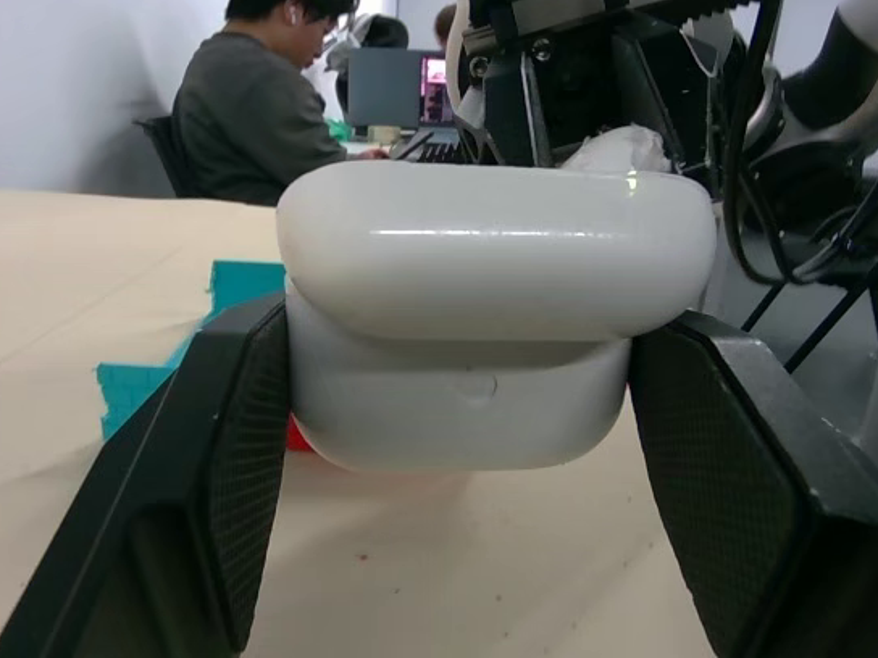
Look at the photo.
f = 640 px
Prompt: Let's figure out how wide the open white case is. Measure in cm. Leave out the unit.
Response: 5.1

